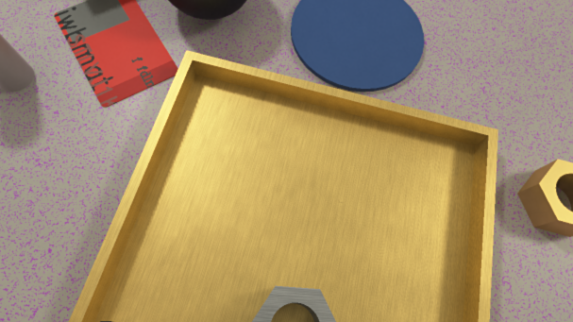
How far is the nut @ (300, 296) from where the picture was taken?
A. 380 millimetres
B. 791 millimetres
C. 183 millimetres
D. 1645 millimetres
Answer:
C.
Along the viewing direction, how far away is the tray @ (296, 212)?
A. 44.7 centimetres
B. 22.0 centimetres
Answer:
B.
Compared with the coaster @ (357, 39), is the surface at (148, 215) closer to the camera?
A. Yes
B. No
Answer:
A.
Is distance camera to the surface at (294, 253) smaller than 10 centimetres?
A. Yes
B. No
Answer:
B.
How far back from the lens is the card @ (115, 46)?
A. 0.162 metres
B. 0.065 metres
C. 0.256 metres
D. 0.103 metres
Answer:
C.
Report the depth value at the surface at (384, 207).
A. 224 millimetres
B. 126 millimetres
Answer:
A.
